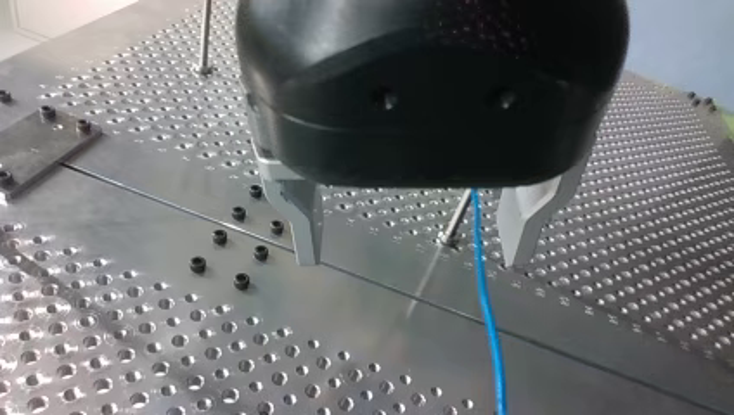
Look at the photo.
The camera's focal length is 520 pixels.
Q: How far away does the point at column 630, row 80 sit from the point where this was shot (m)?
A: about 0.886 meters
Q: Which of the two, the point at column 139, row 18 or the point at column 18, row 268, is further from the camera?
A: the point at column 139, row 18
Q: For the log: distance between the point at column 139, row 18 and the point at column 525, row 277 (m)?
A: about 0.496 meters
